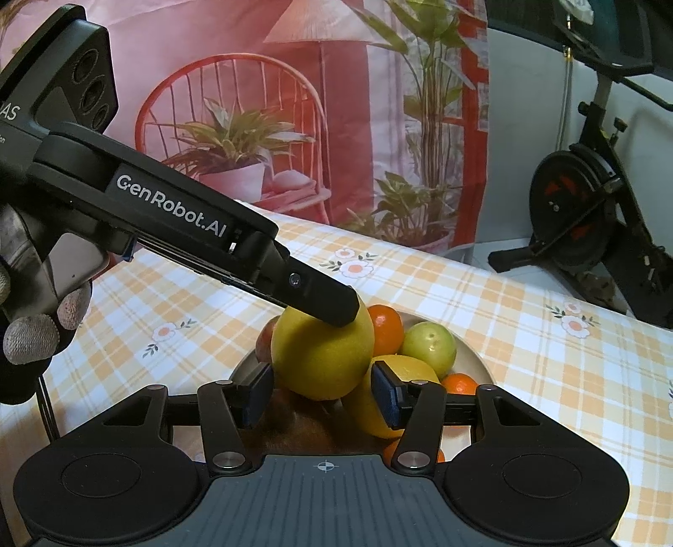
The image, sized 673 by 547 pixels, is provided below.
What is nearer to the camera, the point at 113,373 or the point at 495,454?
the point at 495,454

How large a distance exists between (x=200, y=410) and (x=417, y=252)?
0.368 metres

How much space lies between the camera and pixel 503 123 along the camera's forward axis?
979 millimetres

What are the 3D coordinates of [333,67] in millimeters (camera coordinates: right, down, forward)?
(24, -478, 534)

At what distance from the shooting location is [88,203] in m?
0.063

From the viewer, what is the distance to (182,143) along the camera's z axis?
1.748ft

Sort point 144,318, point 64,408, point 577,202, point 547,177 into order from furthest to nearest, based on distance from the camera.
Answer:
point 547,177
point 577,202
point 144,318
point 64,408

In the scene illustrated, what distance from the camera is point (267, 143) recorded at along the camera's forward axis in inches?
23.42

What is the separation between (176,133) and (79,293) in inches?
21.72

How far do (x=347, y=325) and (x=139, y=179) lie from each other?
0.303 feet

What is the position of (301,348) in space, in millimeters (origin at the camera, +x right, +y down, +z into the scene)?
(-9, 22, 127)

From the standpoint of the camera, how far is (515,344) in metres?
0.249

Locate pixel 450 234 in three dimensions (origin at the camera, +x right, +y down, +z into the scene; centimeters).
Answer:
(39.2, -18.1, 89.3)

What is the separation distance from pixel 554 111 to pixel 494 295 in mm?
1330

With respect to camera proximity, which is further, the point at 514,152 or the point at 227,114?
the point at 514,152

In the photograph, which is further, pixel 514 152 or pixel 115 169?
pixel 514 152

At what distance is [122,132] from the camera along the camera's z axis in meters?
0.469

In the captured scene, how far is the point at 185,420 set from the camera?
83 mm

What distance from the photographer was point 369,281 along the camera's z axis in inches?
13.71

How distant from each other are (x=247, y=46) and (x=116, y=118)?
0.295 meters

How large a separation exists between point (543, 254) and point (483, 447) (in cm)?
138.9

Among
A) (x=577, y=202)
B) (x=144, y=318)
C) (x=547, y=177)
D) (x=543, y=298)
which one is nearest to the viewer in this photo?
(x=543, y=298)

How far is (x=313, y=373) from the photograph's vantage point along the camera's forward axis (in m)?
0.127
